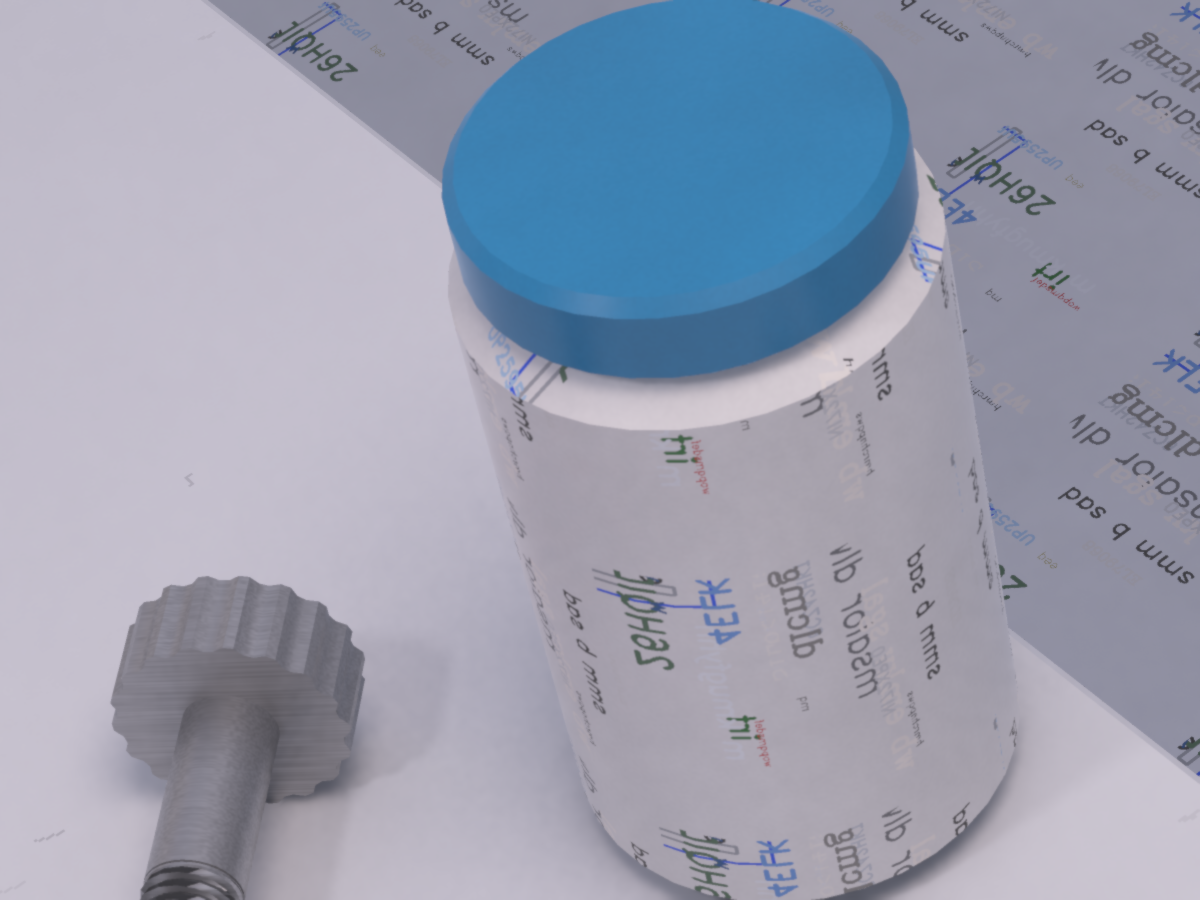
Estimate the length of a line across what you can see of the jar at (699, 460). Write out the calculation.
True size ≈ 6.8 cm
Endpoints: (506, 510), (971, 390)
Size in the image = √((971 - 506)² + (510 - 390)²) = 480 px
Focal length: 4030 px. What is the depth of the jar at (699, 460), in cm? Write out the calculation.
Distance = focal length × true size / size in the image = 4030 × 6.8 / 480 = 57.1 cm
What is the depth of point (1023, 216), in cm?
204.1
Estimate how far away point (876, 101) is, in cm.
54.3
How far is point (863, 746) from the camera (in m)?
0.584
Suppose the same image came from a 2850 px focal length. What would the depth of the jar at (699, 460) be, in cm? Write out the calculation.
Distance = focal length × true size / size in the image = 2850 × 6.8 / 480 = 40.4 cm
